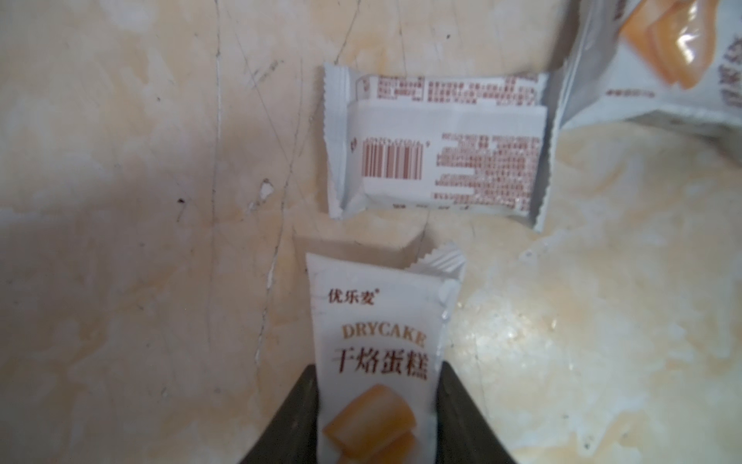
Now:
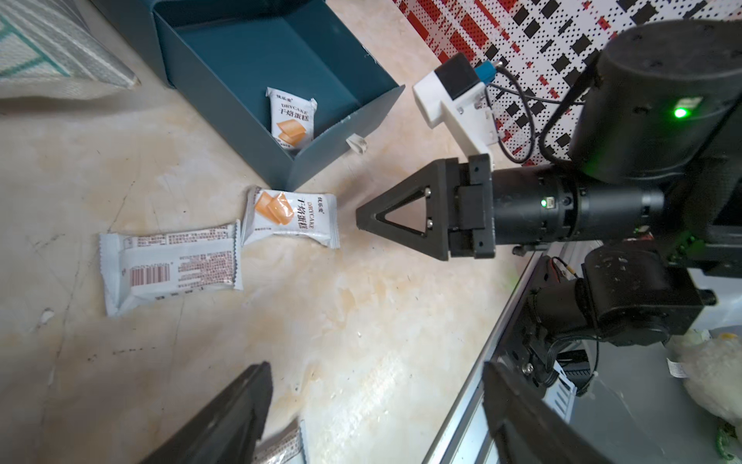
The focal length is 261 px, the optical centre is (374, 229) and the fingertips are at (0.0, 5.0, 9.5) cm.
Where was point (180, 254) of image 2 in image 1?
[444, 127]
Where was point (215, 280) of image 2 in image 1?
[499, 199]
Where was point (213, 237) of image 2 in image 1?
[509, 99]
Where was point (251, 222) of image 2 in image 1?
[597, 73]
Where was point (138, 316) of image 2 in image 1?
[364, 226]
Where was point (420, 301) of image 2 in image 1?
out of view
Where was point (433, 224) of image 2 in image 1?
out of view
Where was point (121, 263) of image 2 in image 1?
[351, 126]
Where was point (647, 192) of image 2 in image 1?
out of view
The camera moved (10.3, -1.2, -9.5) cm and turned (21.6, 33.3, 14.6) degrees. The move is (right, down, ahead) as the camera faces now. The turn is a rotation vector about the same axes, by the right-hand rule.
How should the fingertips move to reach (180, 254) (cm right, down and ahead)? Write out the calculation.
In image 1: (444, 127)
Lens distortion: small
Without the rotation = (444, 127) rotated by (-21.6, -33.3, -14.6) degrees = (273, 236)
Parallax in x = 273 - 180 = 93 px
Pixels from centre = 273 - 374 = -101 px
Depth = (focal length * move right - pixels from centre * move ahead) / parallax = (261 * 10.3 - (-101) * (-9.5)) / 93 = (2688.3 - 959.5) / 93 = 1728.8 / 93 = 18.6 cm
Right of the camera = (x - centre x) * depth / focal length = (180 - 374) * 18.6 / 261 = -13.8 cm
Down from the camera = (y - centre y) * depth / focal length = (254 - 229) * 18.6 / 261 = 1.8 cm
From the fingertips = (right, down, depth) - fingertips = (-13.8, 1.8, 18.6) - (0.0, 5.0, 9.5) = (-13.8, -3.2, 9.1) cm
Would closing now pinch that exact spot? no
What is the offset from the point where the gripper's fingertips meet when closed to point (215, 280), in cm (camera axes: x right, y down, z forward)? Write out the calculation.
In image 1: (499, 199)
Lens distortion: small
Without the rotation = (499, 199) rotated by (-21.6, -33.3, -14.6) degrees = (341, 289)
Parallax in x = 341 - 215 = 126 px
Pixels from centre = 341 - 374 = -33 px
Depth = (focal length * move right - pixels from centre * move ahead) / parallax = (261 * 10.3 - (-33) * (-9.5)) / 126 = (2688.3 - 313.5) / 126 = 2374.8 / 126 = 18.8 cm
Right of the camera ~ -11.5 cm
Down from the camera ~ 3.5 cm
From the fingertips = (right, down, depth) - fingertips = (-11.5, 3.5, 18.8) - (0.0, 5.0, 9.5) = (-11.5, -1.5, 9.3) cm
Would closing now pinch that exact spot? no
